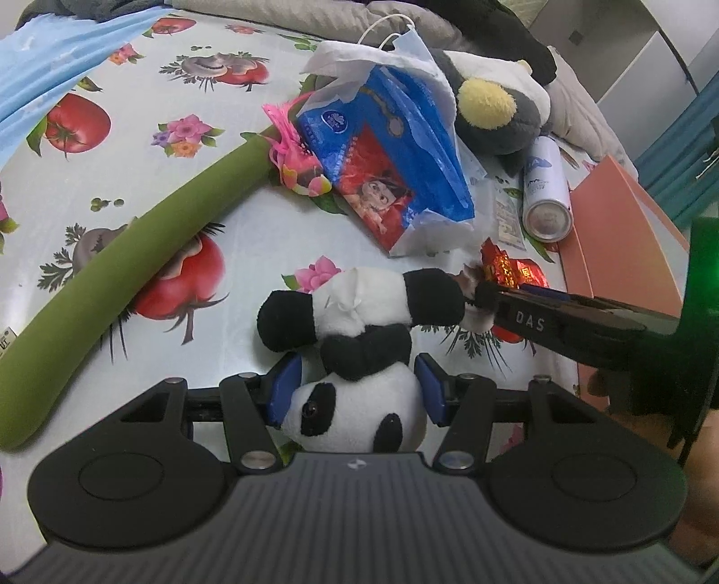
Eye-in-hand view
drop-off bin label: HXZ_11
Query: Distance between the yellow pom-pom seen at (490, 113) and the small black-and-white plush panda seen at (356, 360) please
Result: about 0.265 meters
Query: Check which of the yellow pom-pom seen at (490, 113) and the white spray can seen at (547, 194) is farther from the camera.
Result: the white spray can
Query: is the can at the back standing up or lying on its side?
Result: It's lying on its side.
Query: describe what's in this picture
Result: A gripper is over a soft toy on a table with a vegetable-and-flower print cover, with a long tube, a plastic bag, a can, a box and another plush toy around it.
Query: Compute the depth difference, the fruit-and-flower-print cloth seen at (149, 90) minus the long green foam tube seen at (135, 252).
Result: about 0.090 meters
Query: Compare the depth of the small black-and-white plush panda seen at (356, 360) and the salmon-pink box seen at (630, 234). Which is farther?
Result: the salmon-pink box
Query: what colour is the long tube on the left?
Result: It's olive green.
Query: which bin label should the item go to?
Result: It should go to HXZ_11.
